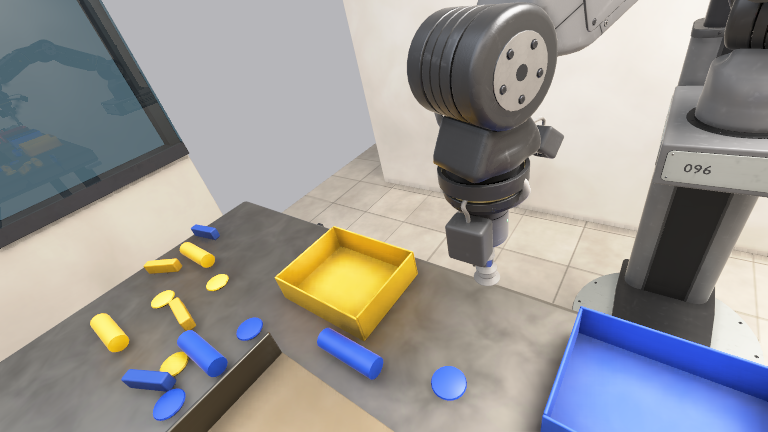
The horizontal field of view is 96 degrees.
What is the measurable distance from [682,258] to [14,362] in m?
1.464

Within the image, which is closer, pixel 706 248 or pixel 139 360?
pixel 139 360

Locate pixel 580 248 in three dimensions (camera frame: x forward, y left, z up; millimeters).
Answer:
(1626, -922, -153)

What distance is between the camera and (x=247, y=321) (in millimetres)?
495

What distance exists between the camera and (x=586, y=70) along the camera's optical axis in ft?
4.560

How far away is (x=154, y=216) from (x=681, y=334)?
1.705 meters

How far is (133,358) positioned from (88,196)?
852mm

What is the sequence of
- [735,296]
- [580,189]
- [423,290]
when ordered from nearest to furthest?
[423,290] → [735,296] → [580,189]

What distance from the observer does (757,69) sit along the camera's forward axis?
1.717 ft

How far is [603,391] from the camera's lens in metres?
0.333

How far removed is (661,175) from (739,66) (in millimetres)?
187

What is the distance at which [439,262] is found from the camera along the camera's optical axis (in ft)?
5.708

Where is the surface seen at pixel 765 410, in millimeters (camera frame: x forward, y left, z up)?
(296, -326, -166)

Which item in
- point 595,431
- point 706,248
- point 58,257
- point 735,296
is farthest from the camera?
point 735,296

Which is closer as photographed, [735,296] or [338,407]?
[338,407]

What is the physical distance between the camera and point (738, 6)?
505 mm

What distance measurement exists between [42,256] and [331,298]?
3.557 feet

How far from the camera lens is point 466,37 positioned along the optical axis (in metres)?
0.192

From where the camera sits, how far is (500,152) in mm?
234

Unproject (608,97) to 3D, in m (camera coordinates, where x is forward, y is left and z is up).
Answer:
(1.398, -0.906, 0.478)

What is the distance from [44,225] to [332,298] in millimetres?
1050

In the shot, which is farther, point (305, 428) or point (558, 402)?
point (305, 428)

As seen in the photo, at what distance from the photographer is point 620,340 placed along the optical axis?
0.357 m
